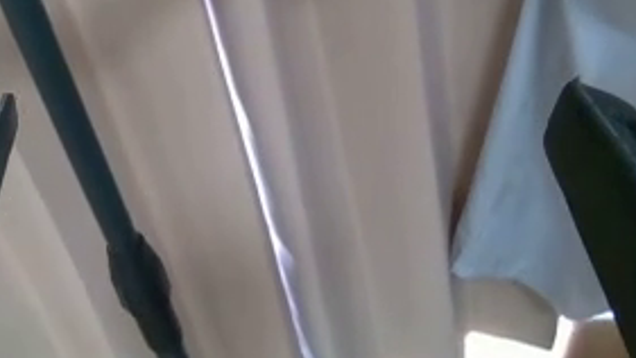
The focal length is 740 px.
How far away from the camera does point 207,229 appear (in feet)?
2.598

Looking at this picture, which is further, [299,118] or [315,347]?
[315,347]

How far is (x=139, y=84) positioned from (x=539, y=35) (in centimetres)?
39.3

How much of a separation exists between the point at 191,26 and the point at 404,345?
612 millimetres

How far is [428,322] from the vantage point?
1039mm

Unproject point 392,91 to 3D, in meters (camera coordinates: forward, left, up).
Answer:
(0.764, -0.074, 0.089)

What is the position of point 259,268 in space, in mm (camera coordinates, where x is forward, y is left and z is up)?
(854, 69, -102)

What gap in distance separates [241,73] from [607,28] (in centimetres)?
30.9

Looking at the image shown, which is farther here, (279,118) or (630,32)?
(279,118)

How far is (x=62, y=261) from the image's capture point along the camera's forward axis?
2.446ft

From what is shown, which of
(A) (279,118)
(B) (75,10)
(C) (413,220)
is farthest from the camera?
(C) (413,220)

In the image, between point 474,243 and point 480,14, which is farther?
point 474,243

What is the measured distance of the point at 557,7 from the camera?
2.403 feet

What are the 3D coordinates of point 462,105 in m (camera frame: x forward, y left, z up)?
(0.825, -0.154, 0.081)

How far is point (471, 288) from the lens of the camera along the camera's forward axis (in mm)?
1053

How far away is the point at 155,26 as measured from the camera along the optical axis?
620 mm

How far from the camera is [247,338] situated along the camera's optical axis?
0.931 metres

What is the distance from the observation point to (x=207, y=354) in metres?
0.939

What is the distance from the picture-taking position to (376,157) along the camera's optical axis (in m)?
0.816

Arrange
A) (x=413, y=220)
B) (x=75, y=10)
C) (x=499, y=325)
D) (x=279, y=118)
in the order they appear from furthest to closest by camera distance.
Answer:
(x=499, y=325) → (x=413, y=220) → (x=279, y=118) → (x=75, y=10)

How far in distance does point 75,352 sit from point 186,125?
0.327 metres

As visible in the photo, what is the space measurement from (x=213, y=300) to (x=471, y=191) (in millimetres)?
327

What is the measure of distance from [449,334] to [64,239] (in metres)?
0.566
